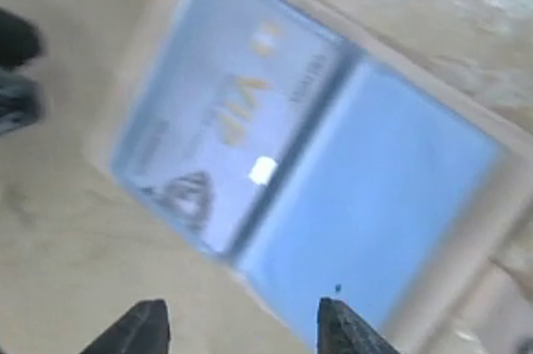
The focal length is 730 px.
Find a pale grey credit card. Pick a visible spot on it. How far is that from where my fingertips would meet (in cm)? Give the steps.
Where the fingertips would meet: at (238, 316), depth: about 14.9 cm
Pale grey credit card: at (244, 70), depth: about 25.5 cm
Forward = object depth - fingertip depth = 25.5 - 14.9 = 10.6 cm
Right of the fingertips: about 0.1 cm
Down from the fingertips: about -7.3 cm
Straight-line distance = sqrt(forward^2 + right^2 + down^2) = sqrt(10.6^2 + 0.1^2 + (-7.3)^2) = 12.9 cm
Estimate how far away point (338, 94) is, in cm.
23.9
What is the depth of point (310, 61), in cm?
24.3
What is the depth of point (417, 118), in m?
0.226
